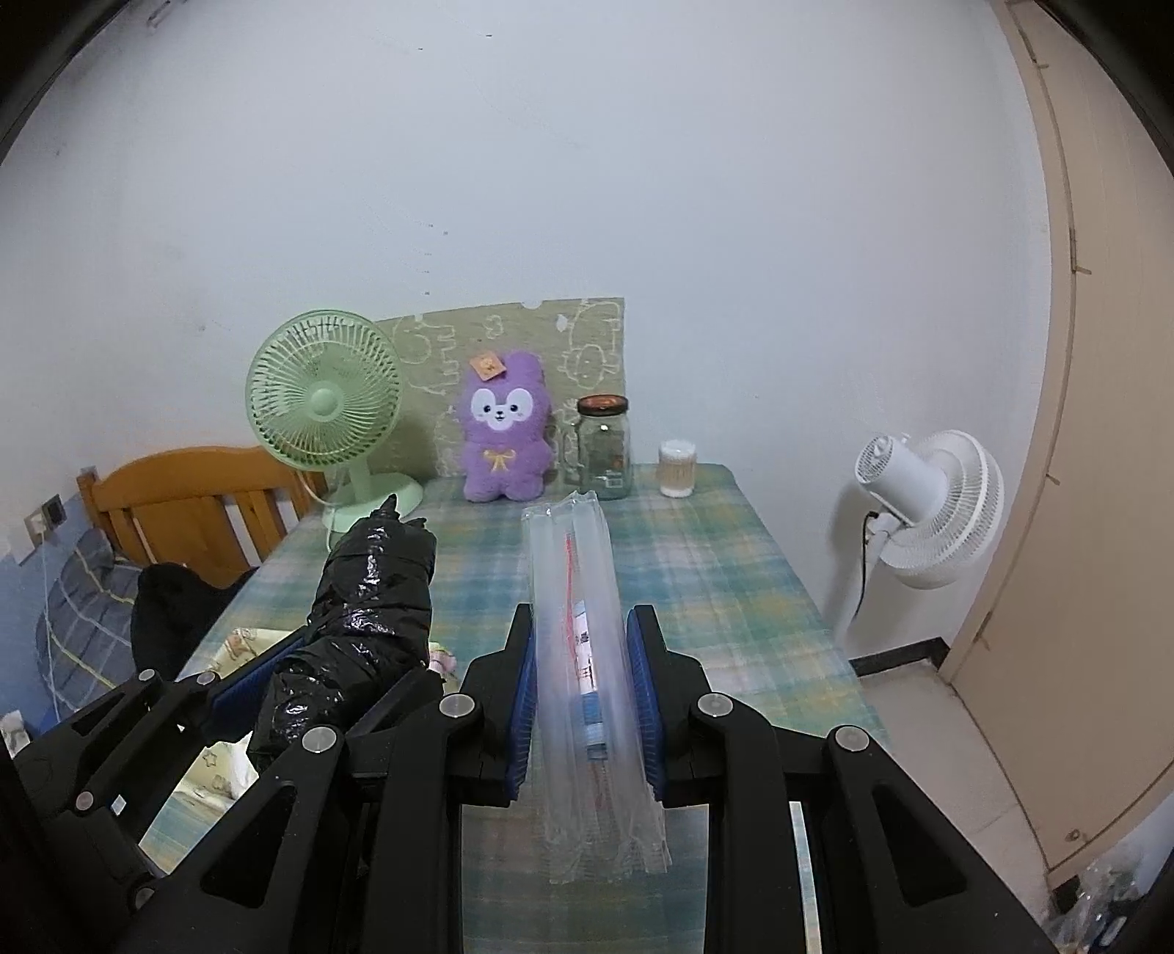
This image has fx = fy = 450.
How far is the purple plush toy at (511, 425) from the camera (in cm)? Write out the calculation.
Physical span: about 12.0 cm
Endpoints: (464, 428), (545, 424)
Span in the image = sqrt((545 - 464)^2 + (428 - 424)^2) = 81 px
Distance from the camera = focal length * physical span / span in the image = 450 * 12.0 / 81 = 66.7 cm
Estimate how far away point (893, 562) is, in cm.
64.1
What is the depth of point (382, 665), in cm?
11.3
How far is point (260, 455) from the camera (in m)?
0.686
